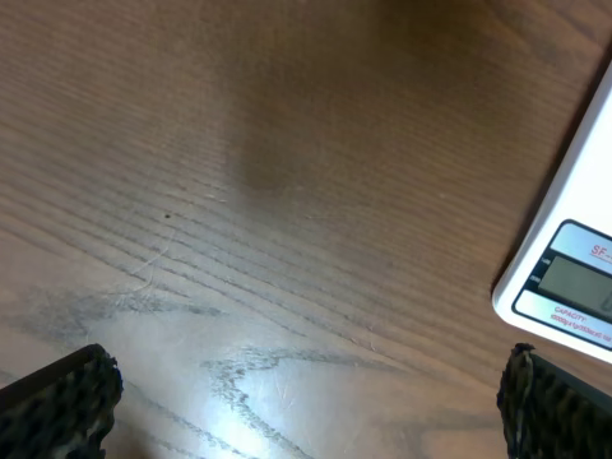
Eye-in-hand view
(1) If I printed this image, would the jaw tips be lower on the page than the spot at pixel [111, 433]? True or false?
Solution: False.
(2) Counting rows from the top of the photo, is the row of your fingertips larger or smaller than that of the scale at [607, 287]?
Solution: The row number is larger for the fingertips.
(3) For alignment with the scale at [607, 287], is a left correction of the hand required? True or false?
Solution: False.
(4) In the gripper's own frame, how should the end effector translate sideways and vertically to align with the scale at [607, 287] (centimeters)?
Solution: Move 15.3 centimeters right and 4.9 centimeters down.
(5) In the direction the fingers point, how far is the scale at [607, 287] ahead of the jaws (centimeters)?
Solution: Roughly 10.9 centimeters ahead of the tips.
